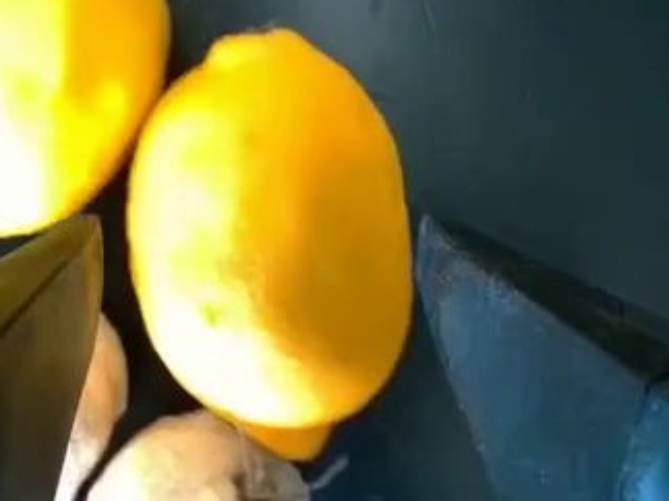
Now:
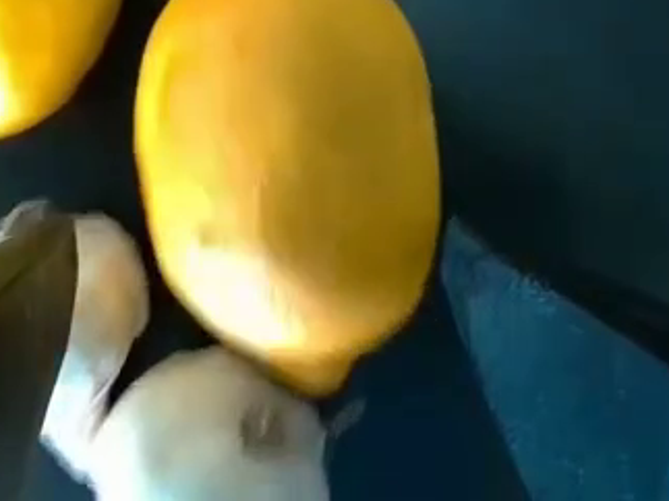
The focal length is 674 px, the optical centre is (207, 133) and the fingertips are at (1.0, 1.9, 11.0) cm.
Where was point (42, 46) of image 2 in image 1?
[84, 155]
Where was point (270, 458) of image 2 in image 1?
out of view
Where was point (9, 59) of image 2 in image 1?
[53, 165]
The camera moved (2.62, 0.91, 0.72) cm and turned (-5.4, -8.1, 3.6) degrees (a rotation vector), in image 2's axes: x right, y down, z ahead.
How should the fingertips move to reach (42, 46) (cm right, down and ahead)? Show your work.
In image 1: (84, 155)
Lens distortion: small
With the camera's turn undone = (84, 155) rotated by (5.4, 8.1, -3.6) degrees = (180, 96)
Parallax in x = 180 - 42 = 138 px
Pixels from centre = 180 - 207 = -27 px
Depth = (focal length · move right - pixels from centre · move ahead) / parallax = (674 · 2.62 - (-27) · 0.72) / 138 = (1765.88 - (-19.44)) / 138 = 1785.32 / 138 = 12.9 cm
Right of the camera = (x - centre x) · depth / focal length = (42 - 207) · 12.9 / 674 = -3.2 cm
Down from the camera = (y - centre y) · depth / focal length = (46 - 133) · 12.9 / 674 = -1.7 cm
Offset = (right, down, depth) - fingertips = (-3.2, -1.7, 12.9) - (1.0, 1.9, 11.0) = (-4.2, -3.6, 1.9) cm
Would closing now pinch that exact spot? no
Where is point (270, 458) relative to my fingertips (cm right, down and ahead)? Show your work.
In image 1: out of view, so can't triangulate
Depth by eye ≈ 12.5 cm
Right of the camera = (x - centre x) · depth / focal length = (270 - 207) · 12.5 / 674 = 1.2 cm
Down from the camera = (y - centre y) · depth / focal length = (458 - 133) · 12.5 / 674 = 6.0 cm
Offset = (right, down, depth) - fingertips = (1.2, 6.0, 12.5) - (1.0, 1.9, 11.0) = (0.2, 4.1, 1.5) cm
Would closing now pinch that exact spot? no
